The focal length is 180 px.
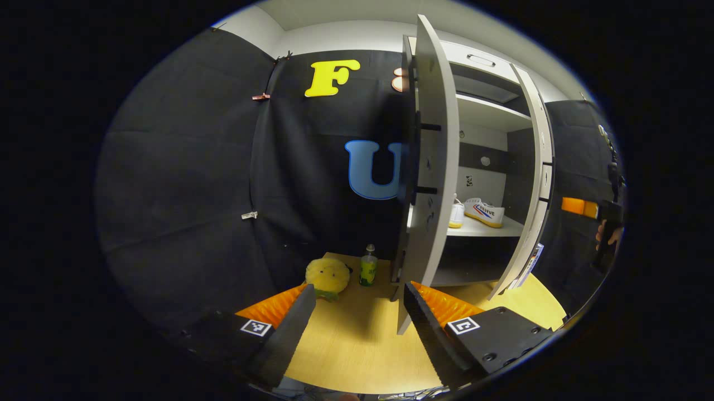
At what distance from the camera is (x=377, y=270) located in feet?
2.493

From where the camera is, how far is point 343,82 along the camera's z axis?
0.713 metres

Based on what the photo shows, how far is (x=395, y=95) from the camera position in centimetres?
70.1

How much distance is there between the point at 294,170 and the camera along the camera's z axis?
0.836m

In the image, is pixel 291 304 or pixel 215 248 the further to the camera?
pixel 215 248

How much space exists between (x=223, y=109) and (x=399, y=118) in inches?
31.39

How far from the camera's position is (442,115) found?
188 millimetres

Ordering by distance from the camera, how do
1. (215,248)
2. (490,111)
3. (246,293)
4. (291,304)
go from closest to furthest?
(291,304) → (490,111) → (215,248) → (246,293)

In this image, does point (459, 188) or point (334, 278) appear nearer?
point (334, 278)

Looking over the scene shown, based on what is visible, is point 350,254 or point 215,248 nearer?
point 215,248

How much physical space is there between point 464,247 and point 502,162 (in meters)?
0.474

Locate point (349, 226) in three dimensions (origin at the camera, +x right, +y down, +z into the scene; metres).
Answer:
(-0.032, 0.133, 0.863)

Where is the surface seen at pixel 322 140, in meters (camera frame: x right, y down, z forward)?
(-0.162, -0.339, 0.794)

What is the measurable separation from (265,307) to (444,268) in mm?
593

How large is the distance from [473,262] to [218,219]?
104.5 cm

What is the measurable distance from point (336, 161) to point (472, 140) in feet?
2.067

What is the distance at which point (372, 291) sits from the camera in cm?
60.5

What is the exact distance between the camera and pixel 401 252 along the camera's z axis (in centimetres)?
47.9

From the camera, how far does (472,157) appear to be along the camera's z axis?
24.35 inches

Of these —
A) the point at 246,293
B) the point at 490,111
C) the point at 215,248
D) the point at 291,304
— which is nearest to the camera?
the point at 291,304

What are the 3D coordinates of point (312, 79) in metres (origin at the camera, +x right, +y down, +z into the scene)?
(-0.231, -0.746, 0.713)

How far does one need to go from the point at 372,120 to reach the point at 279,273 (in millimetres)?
1072

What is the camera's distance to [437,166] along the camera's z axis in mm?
226
